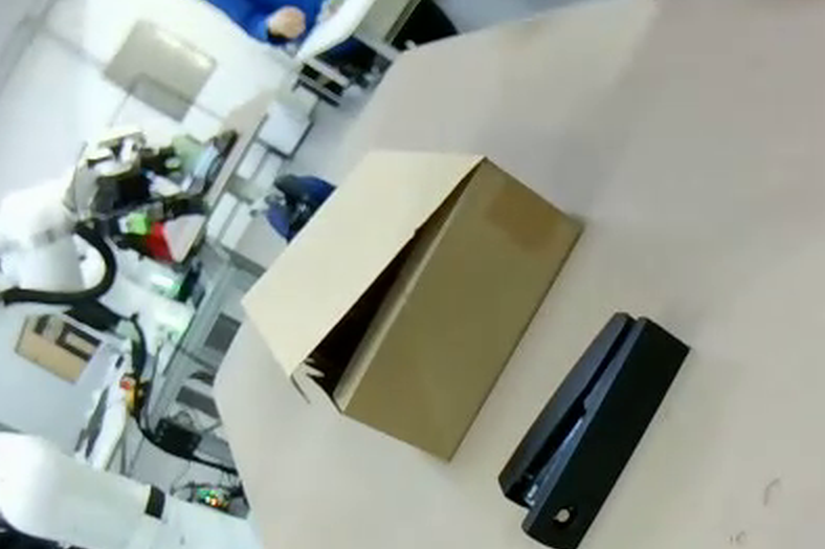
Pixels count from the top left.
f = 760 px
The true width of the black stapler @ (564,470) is 5 centimetres.
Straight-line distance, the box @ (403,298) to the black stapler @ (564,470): 16 centimetres.
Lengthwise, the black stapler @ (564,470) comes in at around 12 centimetres.
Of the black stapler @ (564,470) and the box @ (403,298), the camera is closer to the black stapler.
